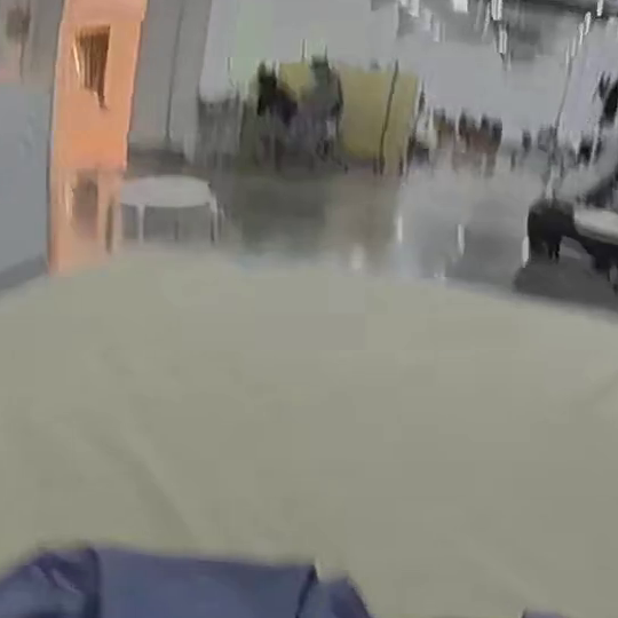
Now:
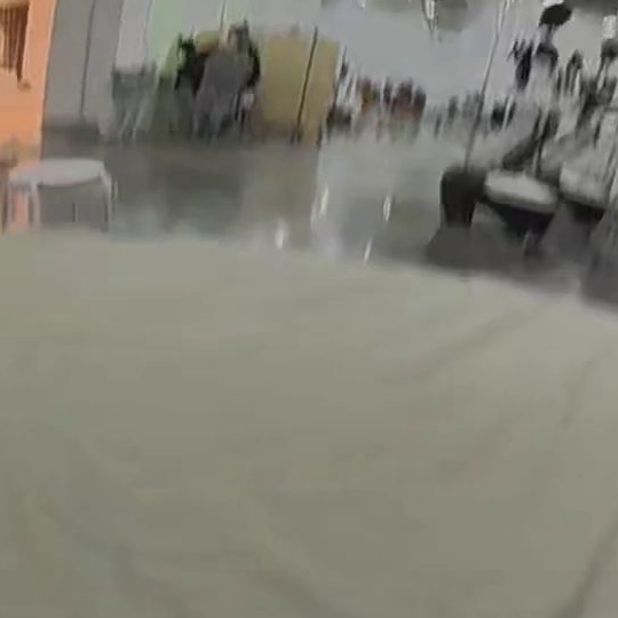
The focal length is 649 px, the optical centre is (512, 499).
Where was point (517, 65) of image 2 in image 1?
[603, 101]
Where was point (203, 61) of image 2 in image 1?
[286, 89]
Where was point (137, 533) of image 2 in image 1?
[353, 556]
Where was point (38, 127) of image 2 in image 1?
[123, 149]
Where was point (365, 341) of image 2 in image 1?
[520, 375]
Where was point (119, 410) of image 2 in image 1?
[300, 431]
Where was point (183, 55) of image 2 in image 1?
[264, 84]
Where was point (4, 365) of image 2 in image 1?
[162, 379]
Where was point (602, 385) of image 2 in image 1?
out of view
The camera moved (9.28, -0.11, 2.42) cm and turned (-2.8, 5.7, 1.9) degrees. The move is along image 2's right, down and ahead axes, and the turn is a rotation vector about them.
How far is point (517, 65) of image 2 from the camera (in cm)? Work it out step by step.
In image 1: (603, 101)
Lens distortion: too large to triangulate
Depth by eye: about 325.5 cm
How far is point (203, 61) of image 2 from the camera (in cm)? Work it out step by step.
In image 1: (286, 89)
Lens distortion: too large to triangulate
Depth by eye: about 514.4 cm
